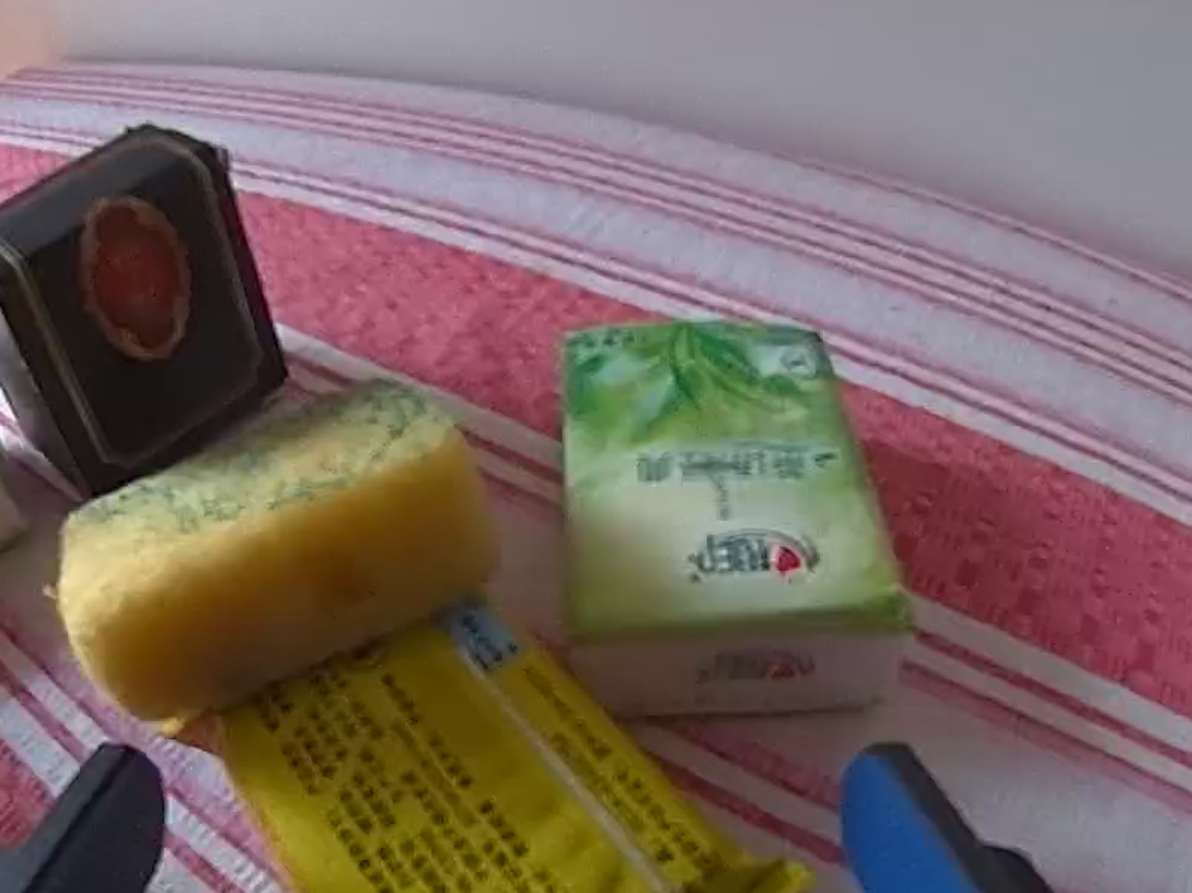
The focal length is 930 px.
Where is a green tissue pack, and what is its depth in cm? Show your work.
Location: (716, 530)
Edges: (563, 520), (882, 511)
Apparent span = sqrt((882 - 563)^2 + (520 - 511)^2) = 319 px
Actual span ≈ 5.1 cm
Distance from the camera = focal length * actual span / apparent span = 930 * 5.1 / 319 = 14.9 cm
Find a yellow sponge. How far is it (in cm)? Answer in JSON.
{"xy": [287, 560], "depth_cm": 12.4}
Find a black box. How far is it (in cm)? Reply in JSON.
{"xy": [113, 304], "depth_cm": 16.7}
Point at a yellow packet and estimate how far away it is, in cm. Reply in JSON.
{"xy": [513, 832], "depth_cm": 11.4}
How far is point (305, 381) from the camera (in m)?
0.216
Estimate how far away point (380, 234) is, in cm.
26.2
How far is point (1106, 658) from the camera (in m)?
0.145
